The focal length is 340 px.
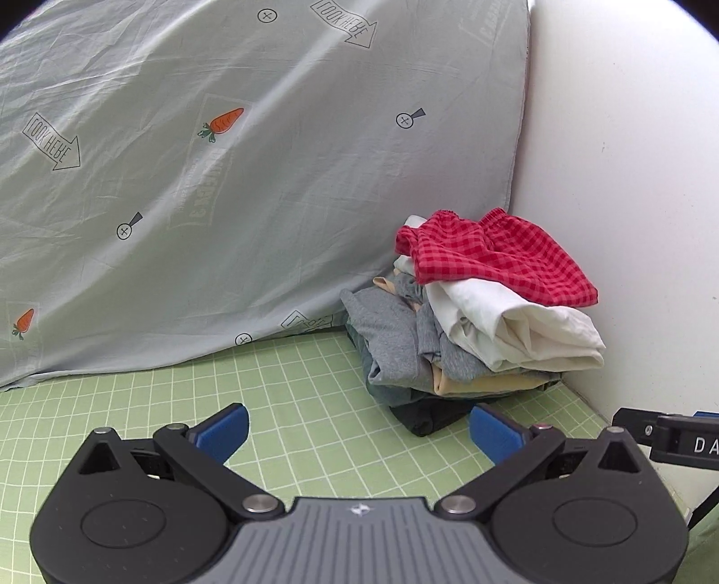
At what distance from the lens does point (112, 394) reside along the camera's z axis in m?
0.457

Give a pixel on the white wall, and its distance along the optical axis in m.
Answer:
(628,179), 0.404 m

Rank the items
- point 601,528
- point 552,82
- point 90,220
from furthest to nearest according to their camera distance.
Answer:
point 552,82 > point 90,220 > point 601,528

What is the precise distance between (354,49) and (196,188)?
33.2 cm

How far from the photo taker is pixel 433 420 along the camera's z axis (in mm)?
454

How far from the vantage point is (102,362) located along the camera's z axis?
1.646 feet

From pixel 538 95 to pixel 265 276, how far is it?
0.678 meters

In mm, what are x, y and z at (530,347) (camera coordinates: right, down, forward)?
(191, 25, 338)

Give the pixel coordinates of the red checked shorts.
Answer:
(494,261)

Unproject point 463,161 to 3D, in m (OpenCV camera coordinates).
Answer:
(0.199, -0.305, 0.561)

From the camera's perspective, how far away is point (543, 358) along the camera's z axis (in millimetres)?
352

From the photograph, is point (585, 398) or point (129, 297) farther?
point (585, 398)

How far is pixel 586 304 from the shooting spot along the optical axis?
16.54 inches

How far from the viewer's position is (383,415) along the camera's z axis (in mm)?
496

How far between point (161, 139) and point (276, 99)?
183 millimetres

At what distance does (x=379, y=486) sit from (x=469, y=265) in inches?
11.58

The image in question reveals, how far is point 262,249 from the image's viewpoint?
54.1 centimetres

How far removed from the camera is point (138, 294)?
49.7 cm

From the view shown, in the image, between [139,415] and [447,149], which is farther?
[447,149]

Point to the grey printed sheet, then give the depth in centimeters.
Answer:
(224, 179), 45.7 centimeters
